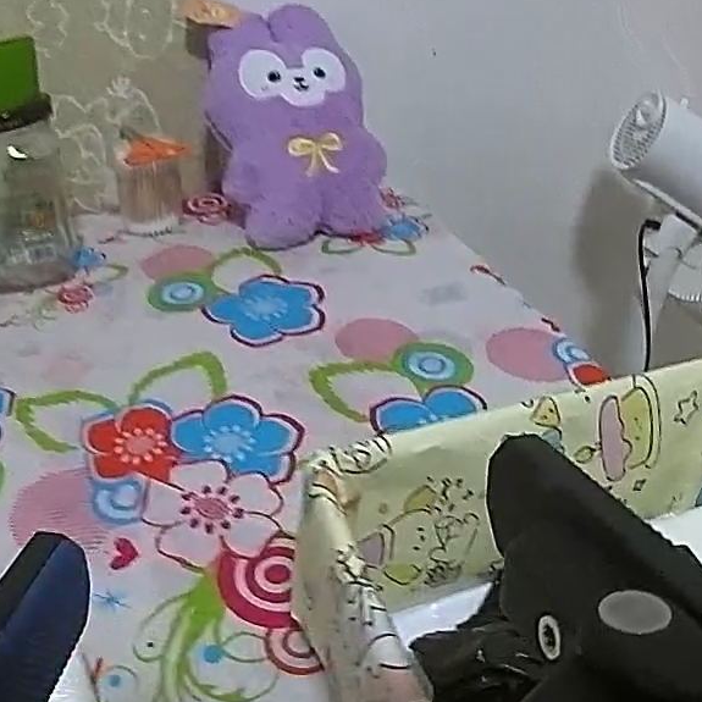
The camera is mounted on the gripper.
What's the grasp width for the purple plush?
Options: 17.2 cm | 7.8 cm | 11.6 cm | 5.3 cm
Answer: 11.6 cm
